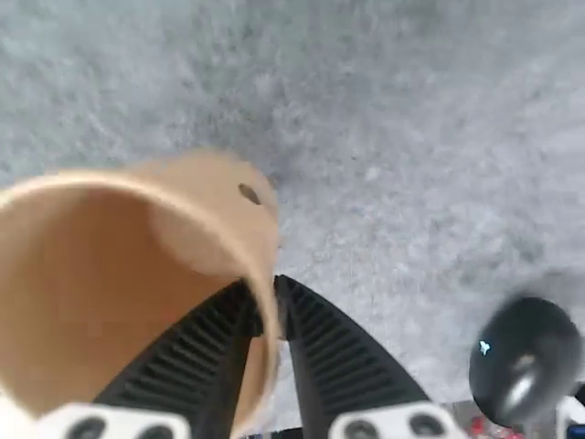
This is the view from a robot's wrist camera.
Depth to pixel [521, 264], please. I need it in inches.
~9 inches
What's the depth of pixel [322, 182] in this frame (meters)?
~0.20 meters
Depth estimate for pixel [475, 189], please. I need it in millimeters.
~199 millimeters
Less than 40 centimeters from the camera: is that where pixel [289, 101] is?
yes
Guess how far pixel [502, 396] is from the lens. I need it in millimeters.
~221 millimeters
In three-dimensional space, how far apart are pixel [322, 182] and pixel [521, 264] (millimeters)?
~114 millimeters
